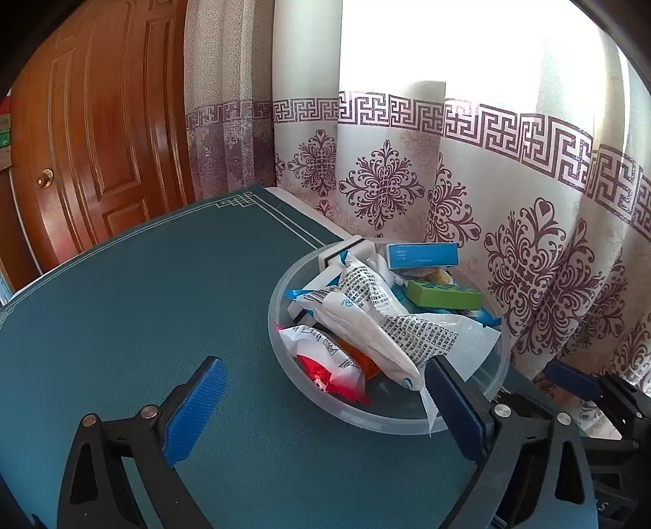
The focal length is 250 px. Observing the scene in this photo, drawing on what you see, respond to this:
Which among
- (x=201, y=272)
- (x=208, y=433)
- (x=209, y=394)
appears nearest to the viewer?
(x=209, y=394)

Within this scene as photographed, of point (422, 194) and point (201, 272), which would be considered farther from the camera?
point (422, 194)

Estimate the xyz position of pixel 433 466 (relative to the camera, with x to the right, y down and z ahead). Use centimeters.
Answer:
(7.8, 13.3, 13.8)

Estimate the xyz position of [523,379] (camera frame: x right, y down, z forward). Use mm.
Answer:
(200, 95, 186)

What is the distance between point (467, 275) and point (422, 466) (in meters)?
0.208

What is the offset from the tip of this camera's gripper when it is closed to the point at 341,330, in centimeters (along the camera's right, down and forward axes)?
(0.9, -0.5, 3.7)

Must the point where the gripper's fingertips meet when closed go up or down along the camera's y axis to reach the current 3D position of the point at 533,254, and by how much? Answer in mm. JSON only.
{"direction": "up", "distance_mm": 62}

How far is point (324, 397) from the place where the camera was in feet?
0.492

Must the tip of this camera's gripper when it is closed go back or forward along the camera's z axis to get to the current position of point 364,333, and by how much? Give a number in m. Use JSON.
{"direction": "forward", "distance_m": 0.023}

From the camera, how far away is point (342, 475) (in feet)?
0.451

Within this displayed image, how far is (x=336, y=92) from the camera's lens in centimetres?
38.2

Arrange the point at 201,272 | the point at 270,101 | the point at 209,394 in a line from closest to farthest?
1. the point at 209,394
2. the point at 201,272
3. the point at 270,101

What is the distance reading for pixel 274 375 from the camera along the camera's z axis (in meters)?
0.198

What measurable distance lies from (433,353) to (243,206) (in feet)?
1.406

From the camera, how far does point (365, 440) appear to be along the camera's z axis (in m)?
0.158

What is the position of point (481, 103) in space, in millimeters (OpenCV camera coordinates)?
(155, -185, 166)

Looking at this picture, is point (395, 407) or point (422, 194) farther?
point (422, 194)

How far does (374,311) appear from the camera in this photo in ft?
0.510

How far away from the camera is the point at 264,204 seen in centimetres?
45.2

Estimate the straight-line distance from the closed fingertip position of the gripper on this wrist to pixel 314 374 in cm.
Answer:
3.4

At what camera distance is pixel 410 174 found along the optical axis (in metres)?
0.346

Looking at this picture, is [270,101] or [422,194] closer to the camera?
[422,194]

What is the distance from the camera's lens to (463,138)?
7.98 inches

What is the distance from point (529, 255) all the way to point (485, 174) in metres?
0.099

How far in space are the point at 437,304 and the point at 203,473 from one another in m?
0.214

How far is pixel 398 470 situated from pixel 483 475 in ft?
0.435

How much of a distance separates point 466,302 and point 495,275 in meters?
0.088
